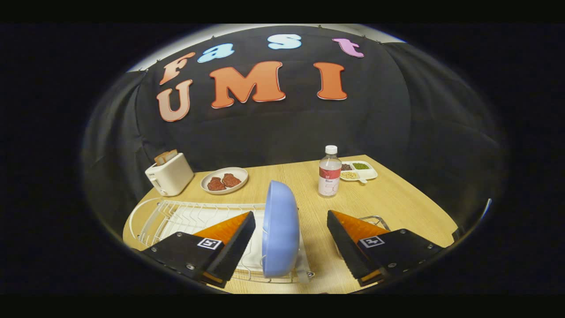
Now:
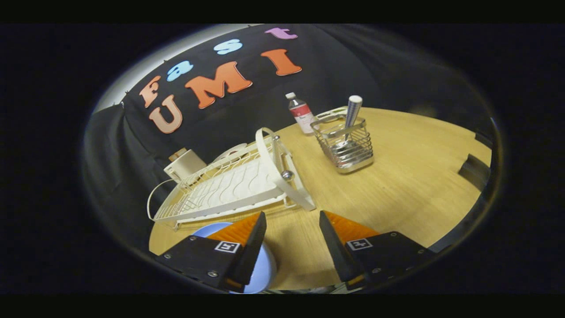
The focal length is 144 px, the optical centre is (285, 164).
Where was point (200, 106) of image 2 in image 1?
[214, 104]
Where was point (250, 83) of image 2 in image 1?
[283, 96]
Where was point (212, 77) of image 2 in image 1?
[244, 73]
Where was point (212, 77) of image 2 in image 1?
[245, 74]
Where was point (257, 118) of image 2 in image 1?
[270, 140]
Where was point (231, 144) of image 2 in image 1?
[229, 162]
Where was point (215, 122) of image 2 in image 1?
[222, 131]
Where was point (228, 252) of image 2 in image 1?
on the gripper
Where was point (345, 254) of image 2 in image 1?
on the gripper
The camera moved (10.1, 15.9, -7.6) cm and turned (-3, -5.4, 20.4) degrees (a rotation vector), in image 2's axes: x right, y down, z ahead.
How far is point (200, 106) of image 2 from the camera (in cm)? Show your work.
Match in image 1: (214, 104)
Lens distortion: too large to triangulate
Depth ~ 63.2 cm
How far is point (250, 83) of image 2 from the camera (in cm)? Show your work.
Match in image 1: (283, 96)
Lens distortion: too large to triangulate
Depth ~ 61.7 cm
